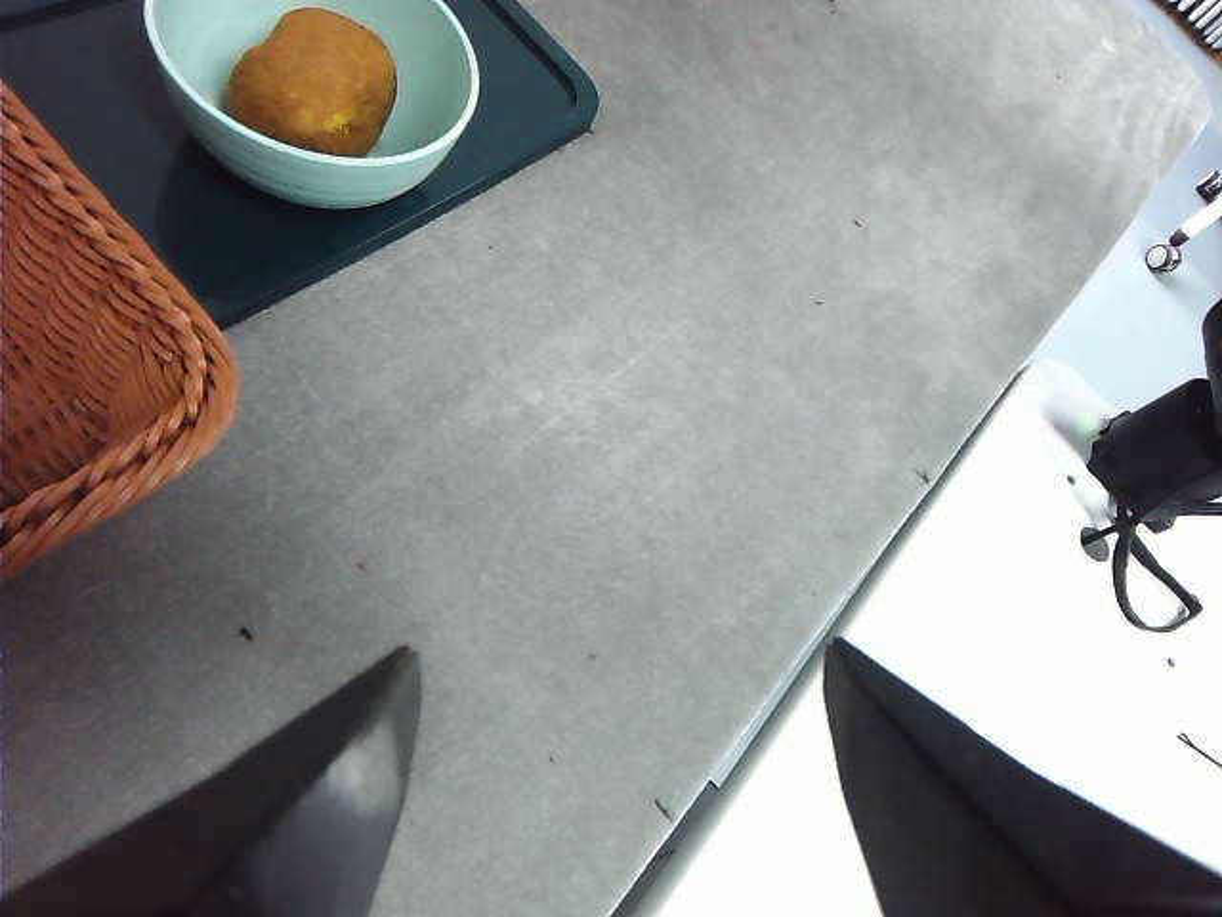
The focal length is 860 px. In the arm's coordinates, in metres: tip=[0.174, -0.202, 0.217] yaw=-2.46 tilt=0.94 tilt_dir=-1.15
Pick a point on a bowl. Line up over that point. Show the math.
Bowl: pixel (449, 106)
Spot straight below the gripper: (426, 843)
Offset right in the image ≈ -0.032 m (measured parallel to the ground, though from here the point appears right of the landing spot)
Offset up in the image ≈ 0.273 m
Image right, in the arm's axes = (cos(yaw), sin(yaw)) = (cos(-2.46), sin(-2.46)) = (-0.777, -0.630)
Image up, in the arm's axes = (-sin(yaw), cos(yaw)) = (0.630, -0.777)
Move = offset right × image right + offset up × image up = -0.032 × (-0.777, -0.630) + 0.273 × (0.630, -0.777) = (0.197, -0.192) m
New position = tip + move = (0.174, -0.202) + (0.197, -0.192) = (0.371, -0.394) m
Length of the move = √(0.197² + (-0.192)²) = 0.275 m
Already lined up (within 0.02 m)? 0.275 ≥ 0.02, so no
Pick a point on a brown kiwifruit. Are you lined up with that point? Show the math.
Brown kiwifruit: pixel (314, 79)
Spot straight below the gripper: (426, 843)
Offset right in the image ≈ -0.083 m
Offset up in the image ≈ 0.257 m
Image right, in the arm's axes = (cos(yaw), sin(yaw)) = (cos(-2.46), sin(-2.46)) = (-0.777, -0.630)
Image up, in the arm's axes = (-sin(yaw), cos(yaw)) = (0.630, -0.777)
Move = offset right × image right + offset up × image up = -0.083 × (-0.777, -0.630) + 0.257 × (0.630, -0.777) = (0.226, -0.147) m
New position = tip + move = (0.174, -0.202) + (0.226, -0.147) = (0.400, -0.349) m
Length of the move = √(0.226² + (-0.147)²) = 0.270 m
Lined up (within 0.02 m)? 0.270 ≥ 0.02, so no
